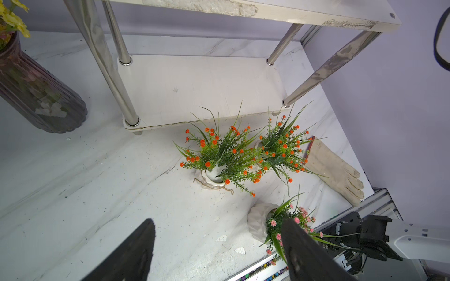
Input: I'm curious how long the beige glove located at (325, 164) is. Report lengths in mm.
Output: Approx. 243 mm.
Input: Give me the range from the camera to the white pot located at (258, 214). Report lengths in mm.
Output: Approx. 394 mm.
